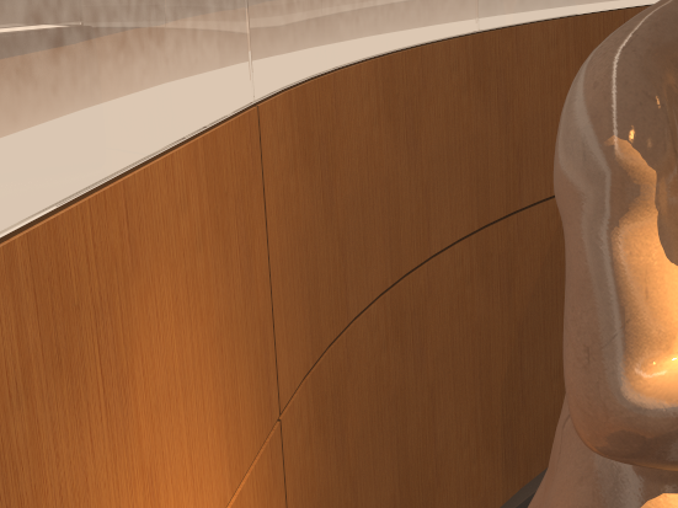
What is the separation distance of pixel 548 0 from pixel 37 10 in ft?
7.74

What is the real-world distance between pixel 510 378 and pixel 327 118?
1.35m

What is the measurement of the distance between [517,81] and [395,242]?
0.78 meters

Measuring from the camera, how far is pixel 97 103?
1086 millimetres

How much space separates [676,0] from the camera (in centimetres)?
99

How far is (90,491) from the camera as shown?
3.49 ft

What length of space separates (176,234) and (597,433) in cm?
59

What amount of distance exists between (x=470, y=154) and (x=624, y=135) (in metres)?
1.94

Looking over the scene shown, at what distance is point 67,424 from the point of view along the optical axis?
101 cm

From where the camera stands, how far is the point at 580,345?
91 centimetres

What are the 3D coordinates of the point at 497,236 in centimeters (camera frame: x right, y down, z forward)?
(43, -5, 300)

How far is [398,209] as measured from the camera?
247 cm

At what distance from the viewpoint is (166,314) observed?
1.27 m

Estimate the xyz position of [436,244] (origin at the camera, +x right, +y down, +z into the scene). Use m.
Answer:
(0.24, -0.03, 2.69)

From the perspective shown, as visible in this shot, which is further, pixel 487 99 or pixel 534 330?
pixel 534 330

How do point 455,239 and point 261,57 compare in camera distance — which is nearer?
point 261,57

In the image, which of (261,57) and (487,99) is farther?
(487,99)

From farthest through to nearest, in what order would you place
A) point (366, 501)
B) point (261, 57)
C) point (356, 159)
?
point (366, 501) > point (356, 159) > point (261, 57)

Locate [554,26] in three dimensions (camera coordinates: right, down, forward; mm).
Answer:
(612, -649, 3123)

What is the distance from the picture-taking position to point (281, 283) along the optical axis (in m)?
1.80

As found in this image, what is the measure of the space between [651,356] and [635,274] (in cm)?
6

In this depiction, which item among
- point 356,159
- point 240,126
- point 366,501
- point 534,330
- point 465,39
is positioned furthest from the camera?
point 534,330

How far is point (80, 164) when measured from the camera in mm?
1047
